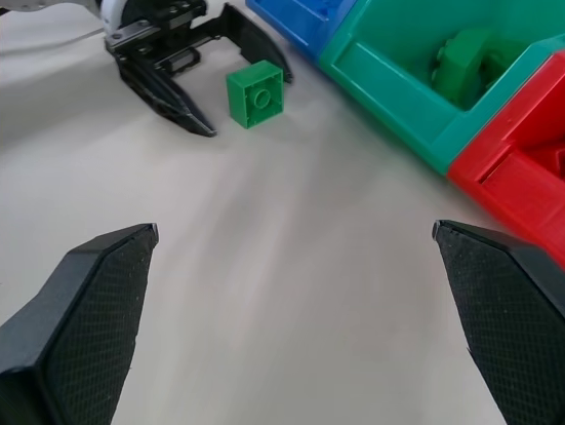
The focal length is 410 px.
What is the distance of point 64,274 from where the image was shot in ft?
0.229

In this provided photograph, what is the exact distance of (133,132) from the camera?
0.911 feet

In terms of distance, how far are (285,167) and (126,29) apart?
0.447 feet

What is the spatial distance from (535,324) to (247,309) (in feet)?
0.454

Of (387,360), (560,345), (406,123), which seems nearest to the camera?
(560,345)

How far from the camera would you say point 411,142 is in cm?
22.1

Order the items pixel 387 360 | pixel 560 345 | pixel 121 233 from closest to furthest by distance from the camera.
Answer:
1. pixel 560 345
2. pixel 121 233
3. pixel 387 360

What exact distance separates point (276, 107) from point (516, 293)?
0.230 m

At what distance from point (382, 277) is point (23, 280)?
0.179 m

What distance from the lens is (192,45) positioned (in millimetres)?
297

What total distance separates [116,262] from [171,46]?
24.5cm

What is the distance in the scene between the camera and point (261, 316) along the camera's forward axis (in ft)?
0.614

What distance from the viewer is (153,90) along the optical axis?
0.846 feet

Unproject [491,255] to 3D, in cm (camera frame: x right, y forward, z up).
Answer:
(4.1, 8.0, -0.8)

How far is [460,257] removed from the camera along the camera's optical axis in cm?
9.2

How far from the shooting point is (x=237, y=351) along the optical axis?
17.7 cm

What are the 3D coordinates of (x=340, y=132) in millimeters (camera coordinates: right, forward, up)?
(39, 272, 54)

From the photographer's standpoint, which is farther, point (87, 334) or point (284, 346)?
point (284, 346)

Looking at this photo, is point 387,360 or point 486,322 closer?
point 486,322

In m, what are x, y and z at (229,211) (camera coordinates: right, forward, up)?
(-0.030, 0.231, 0.000)

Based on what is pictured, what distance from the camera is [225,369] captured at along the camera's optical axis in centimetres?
17.2

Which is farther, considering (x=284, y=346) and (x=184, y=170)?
(x=184, y=170)

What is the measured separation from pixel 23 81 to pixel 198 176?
18.9cm
